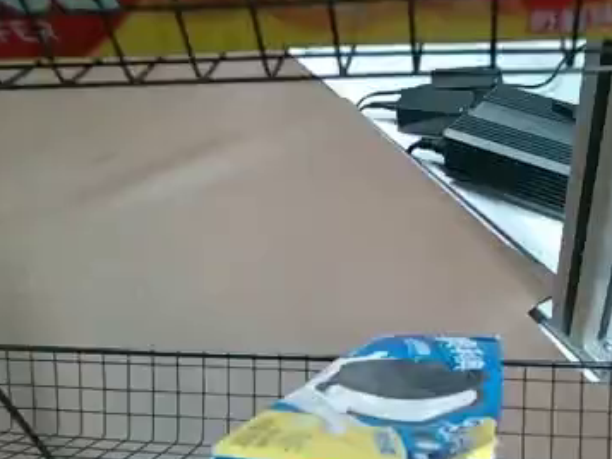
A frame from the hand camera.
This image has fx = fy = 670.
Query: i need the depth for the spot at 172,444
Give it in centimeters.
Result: 47.3
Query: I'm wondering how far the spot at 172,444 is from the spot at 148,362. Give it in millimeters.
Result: 97
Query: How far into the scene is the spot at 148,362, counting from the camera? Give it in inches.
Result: 21.8
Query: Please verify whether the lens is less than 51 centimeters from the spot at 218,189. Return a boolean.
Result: false
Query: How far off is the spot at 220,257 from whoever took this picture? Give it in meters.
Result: 0.645
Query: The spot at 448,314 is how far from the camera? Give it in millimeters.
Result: 540
